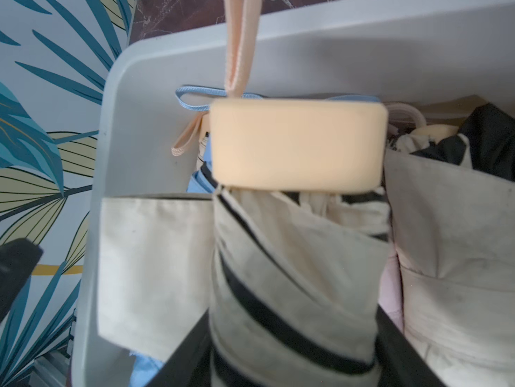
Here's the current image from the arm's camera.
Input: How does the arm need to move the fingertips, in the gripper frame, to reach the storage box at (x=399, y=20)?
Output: 41 millimetres right, 96 millimetres up and 46 millimetres forward
